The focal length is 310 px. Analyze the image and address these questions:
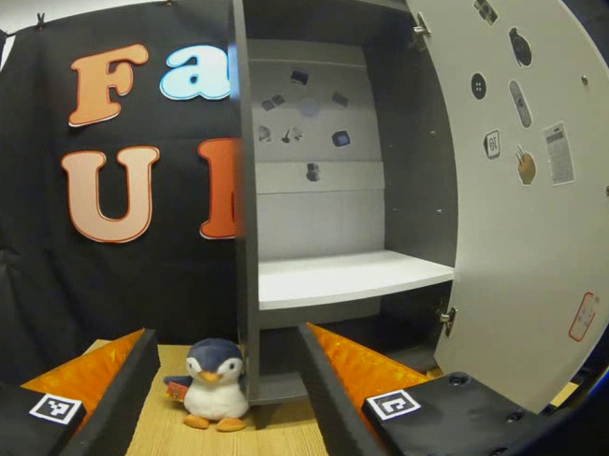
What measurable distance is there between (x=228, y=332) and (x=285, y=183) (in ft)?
1.738

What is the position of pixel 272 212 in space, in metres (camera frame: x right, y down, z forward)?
(-0.070, -0.038, 0.657)

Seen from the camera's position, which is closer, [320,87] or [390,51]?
[390,51]

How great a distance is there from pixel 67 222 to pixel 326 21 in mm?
940

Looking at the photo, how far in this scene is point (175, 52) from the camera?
743mm

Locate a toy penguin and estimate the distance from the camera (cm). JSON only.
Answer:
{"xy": [213, 399], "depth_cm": 44.7}

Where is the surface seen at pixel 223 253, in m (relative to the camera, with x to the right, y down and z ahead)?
(-0.222, 0.083, 0.804)

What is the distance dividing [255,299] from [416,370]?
346 mm

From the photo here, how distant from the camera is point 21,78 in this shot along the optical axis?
0.542 metres

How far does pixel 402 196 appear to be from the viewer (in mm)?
649

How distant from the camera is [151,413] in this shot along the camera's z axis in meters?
0.454

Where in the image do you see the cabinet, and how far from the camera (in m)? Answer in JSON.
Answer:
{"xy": [335, 175], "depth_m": 0.686}

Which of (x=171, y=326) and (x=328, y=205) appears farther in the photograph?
(x=171, y=326)

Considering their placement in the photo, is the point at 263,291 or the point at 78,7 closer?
the point at 263,291

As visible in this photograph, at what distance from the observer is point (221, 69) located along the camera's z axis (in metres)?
0.789

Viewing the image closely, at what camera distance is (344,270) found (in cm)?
53.8

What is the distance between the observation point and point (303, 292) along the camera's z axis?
1.359ft

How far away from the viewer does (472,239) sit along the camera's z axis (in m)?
0.428

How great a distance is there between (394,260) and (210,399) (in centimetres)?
46.2
